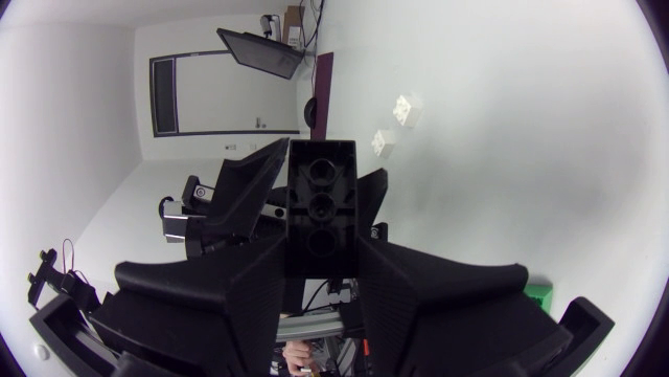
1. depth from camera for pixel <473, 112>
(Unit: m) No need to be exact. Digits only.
0.20
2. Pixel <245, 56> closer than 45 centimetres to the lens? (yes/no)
no
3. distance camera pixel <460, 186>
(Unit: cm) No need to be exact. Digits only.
22
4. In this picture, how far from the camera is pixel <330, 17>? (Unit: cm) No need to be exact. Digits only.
68
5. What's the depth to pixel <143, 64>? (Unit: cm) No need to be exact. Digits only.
205
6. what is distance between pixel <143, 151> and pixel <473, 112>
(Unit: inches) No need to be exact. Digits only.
139
